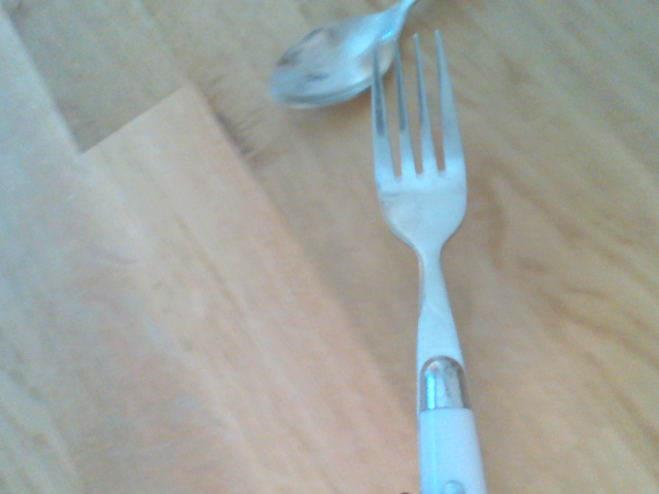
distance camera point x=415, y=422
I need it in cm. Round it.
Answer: About 20 cm.
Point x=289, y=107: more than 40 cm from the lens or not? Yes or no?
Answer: No.
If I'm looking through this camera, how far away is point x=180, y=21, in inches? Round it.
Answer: Estimated at 10 in.
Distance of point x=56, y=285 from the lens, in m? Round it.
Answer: 0.23 m, roughly.
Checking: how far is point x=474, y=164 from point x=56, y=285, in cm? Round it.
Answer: Around 16 cm.
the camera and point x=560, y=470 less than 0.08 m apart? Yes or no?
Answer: No.
